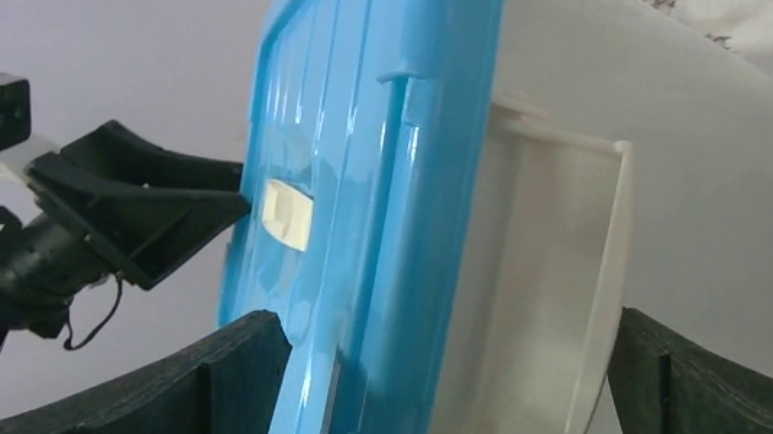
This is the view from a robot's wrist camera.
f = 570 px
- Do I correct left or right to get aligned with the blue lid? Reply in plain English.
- Looks like left.
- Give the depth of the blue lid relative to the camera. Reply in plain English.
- Roughly 13.8 cm from the viewpoint.
